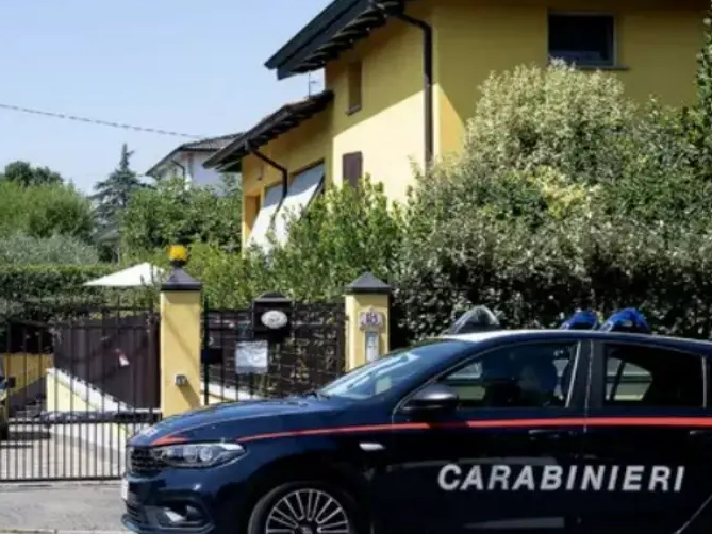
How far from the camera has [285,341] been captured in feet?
50.7

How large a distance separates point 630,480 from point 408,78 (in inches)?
538

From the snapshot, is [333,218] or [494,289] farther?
[333,218]

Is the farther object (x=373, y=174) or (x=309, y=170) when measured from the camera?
(x=309, y=170)

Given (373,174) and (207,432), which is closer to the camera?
(207,432)

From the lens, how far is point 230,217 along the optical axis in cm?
5457

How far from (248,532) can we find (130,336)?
8171 millimetres

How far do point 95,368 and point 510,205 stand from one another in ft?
20.5

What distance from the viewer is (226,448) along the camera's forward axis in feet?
31.5

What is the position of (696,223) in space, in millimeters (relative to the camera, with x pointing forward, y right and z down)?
(15824, 3500, -443)

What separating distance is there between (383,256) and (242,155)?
19565mm

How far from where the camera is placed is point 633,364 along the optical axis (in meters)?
10.2

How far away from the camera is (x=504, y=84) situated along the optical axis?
20665 millimetres

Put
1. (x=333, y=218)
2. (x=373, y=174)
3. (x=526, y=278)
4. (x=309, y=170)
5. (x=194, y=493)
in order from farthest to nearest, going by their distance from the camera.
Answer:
(x=309, y=170)
(x=373, y=174)
(x=333, y=218)
(x=526, y=278)
(x=194, y=493)

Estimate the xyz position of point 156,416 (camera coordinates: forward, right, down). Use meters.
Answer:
(14.68, -1.90, 1.43)

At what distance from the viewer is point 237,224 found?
2091 inches

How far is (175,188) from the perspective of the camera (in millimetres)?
58951

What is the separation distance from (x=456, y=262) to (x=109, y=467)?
404 cm

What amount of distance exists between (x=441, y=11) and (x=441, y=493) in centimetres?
1305

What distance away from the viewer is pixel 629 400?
10094 millimetres

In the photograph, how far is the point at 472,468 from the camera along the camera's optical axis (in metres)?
9.71

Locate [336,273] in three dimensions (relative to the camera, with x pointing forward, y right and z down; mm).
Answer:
(16988, -211, 76)

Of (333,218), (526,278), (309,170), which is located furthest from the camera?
(309,170)
